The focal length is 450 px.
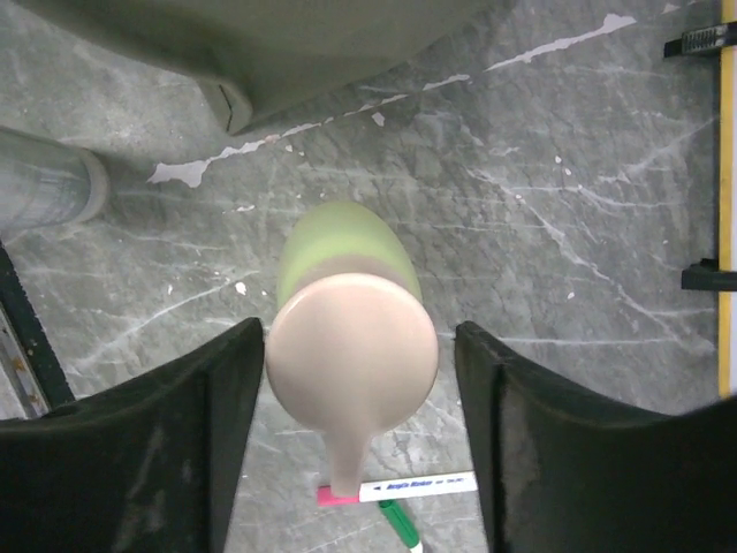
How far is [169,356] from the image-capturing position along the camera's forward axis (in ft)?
1.001

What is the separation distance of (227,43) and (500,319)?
0.234 m

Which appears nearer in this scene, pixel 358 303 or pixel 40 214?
pixel 358 303

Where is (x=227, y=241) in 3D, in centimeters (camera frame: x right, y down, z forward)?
(-9.8, -2.1, 29.5)

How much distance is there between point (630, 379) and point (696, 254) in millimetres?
100

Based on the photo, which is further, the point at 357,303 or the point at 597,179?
the point at 597,179

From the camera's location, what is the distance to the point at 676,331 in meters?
0.324

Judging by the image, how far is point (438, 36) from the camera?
26.8 centimetres

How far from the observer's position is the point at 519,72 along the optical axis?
0.947 feet

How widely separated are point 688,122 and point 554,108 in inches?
3.66

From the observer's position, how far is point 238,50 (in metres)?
0.189

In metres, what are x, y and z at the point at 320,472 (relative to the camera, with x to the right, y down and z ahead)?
(-0.041, 0.144, 0.325)

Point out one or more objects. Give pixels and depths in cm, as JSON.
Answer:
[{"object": "pump", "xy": [351, 358], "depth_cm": 12.2}]

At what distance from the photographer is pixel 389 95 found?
0.286 m

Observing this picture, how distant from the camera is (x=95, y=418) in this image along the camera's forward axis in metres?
0.063

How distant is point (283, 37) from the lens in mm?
187

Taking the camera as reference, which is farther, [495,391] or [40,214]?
[40,214]

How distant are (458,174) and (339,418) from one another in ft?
0.693
